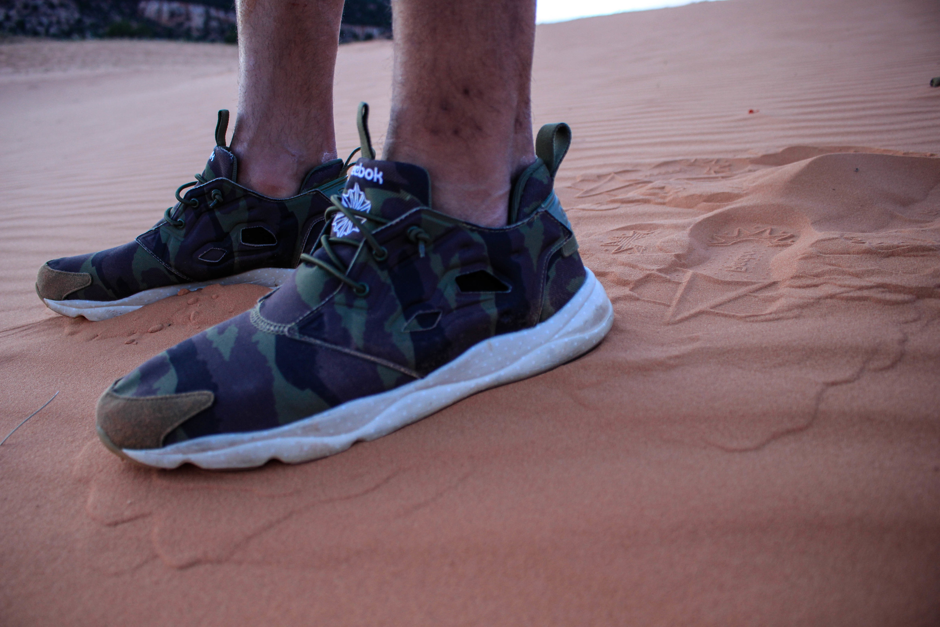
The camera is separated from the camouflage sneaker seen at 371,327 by 0.332 m.
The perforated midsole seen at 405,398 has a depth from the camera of 0.335 m.
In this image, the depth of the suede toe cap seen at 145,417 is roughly 0.307 m.
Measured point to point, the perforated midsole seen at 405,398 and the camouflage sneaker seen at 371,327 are 0.041 m apart.
